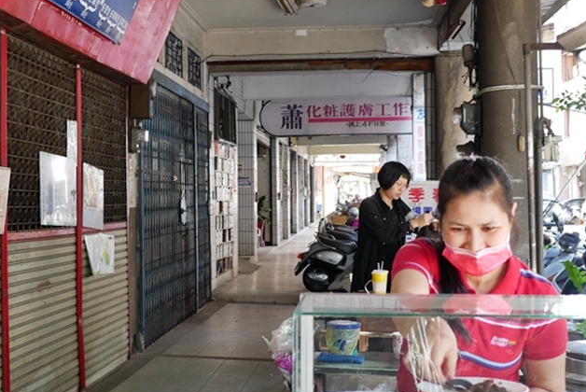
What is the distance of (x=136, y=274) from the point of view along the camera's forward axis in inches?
309

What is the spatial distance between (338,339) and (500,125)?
6.26m

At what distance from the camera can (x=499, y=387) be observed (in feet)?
5.86

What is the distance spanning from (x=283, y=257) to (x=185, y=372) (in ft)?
40.2

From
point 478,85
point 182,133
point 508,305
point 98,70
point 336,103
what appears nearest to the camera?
point 508,305

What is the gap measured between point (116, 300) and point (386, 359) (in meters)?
5.75

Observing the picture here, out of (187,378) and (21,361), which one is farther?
(187,378)

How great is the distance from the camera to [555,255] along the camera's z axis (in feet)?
30.9

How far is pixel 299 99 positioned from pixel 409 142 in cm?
295

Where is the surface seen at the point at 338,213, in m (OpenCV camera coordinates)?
(1.07, 0.41, 18.22)

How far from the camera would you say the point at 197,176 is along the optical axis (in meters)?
10.5

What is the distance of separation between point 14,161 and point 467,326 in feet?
13.4

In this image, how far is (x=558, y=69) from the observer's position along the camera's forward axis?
794 inches

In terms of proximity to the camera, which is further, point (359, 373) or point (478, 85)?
point (478, 85)

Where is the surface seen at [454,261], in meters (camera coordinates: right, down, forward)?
(0.44, 0.18, 2.11)

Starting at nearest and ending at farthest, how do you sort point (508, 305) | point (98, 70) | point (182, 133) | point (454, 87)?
point (508, 305) → point (98, 70) → point (182, 133) → point (454, 87)

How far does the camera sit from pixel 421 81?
15097 millimetres

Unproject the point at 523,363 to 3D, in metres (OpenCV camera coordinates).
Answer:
(0.57, 0.42, 1.93)

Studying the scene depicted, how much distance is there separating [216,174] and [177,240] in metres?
3.00

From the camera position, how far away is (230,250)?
14.0 meters

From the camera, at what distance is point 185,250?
32.5ft

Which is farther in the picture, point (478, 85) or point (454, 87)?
point (454, 87)

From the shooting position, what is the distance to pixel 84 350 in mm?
6374
